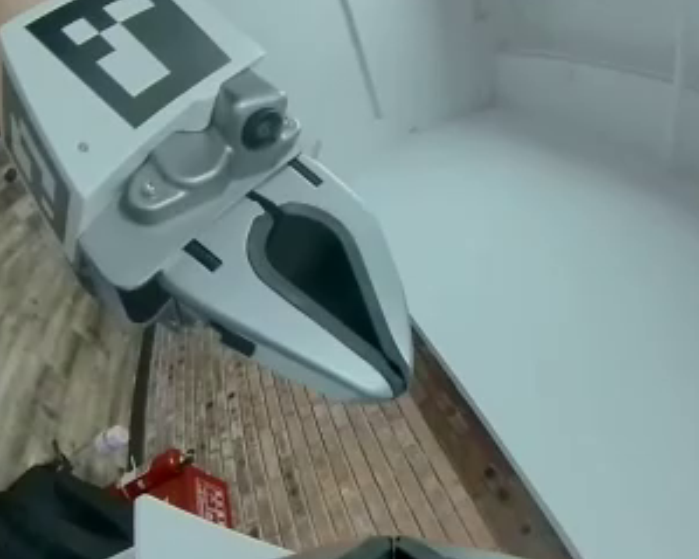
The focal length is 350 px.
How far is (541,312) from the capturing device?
1.053m

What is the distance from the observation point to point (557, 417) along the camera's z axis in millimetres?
772

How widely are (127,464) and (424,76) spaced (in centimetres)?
299.7

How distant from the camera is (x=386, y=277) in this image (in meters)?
0.160

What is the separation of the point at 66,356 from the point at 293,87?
6.744 ft

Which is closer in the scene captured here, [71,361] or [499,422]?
[499,422]

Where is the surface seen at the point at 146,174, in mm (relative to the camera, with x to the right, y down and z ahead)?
(-78, -42, 131)

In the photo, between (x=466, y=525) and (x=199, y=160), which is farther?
(x=466, y=525)

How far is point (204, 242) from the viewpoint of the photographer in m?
0.139

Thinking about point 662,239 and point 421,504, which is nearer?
point 421,504

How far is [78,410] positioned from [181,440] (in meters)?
0.484

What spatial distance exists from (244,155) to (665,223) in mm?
1689

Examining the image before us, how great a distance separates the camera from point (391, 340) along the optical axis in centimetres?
14.7

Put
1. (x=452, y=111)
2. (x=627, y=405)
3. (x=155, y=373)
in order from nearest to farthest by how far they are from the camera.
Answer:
(x=627, y=405) → (x=155, y=373) → (x=452, y=111)

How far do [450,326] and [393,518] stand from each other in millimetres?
640

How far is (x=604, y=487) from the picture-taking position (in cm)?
59.3

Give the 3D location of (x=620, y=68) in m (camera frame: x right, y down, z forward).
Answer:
(1.384, -1.220, 1.517)

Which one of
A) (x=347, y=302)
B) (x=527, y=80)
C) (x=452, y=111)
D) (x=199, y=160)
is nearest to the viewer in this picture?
(x=199, y=160)

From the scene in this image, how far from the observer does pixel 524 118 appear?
238.2 cm

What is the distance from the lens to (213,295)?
13.1 cm

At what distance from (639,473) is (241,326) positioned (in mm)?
946

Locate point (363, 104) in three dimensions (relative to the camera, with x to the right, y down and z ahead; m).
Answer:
(0.081, -1.273, 2.531)

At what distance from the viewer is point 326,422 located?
1182mm
